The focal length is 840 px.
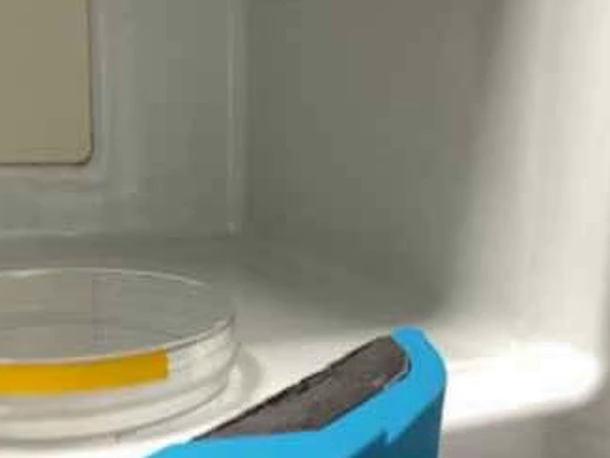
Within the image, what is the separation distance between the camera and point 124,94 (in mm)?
421

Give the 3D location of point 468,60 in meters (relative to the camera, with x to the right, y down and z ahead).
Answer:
(0.054, -0.055, 0.279)

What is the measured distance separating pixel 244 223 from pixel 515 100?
0.22 metres

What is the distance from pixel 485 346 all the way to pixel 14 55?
267mm

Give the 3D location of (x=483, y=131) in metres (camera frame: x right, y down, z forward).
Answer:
(0.058, -0.031, 0.273)

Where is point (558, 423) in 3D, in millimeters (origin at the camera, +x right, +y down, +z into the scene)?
(67, 51, 222)

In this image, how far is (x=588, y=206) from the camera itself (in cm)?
22.9

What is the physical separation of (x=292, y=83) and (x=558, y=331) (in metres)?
0.20

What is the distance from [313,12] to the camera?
379 millimetres

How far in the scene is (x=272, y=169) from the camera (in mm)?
422

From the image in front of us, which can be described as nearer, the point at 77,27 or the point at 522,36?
the point at 522,36

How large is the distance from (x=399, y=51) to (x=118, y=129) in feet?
0.55

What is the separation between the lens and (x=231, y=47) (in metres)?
0.43

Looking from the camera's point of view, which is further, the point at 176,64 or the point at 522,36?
the point at 176,64

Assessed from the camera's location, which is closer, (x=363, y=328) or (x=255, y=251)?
(x=363, y=328)

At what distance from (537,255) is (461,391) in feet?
0.17

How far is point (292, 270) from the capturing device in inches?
14.67

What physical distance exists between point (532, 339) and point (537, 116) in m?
0.07

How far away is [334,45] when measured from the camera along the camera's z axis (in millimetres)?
364

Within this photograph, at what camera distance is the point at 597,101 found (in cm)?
22.5

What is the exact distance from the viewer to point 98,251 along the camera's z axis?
410 mm
